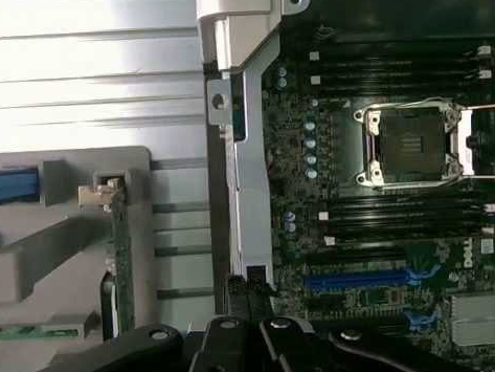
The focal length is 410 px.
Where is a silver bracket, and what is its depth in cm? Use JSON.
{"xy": [220, 108], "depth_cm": 22.5}
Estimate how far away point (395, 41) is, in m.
0.35
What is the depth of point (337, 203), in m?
0.36
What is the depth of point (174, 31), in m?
0.37
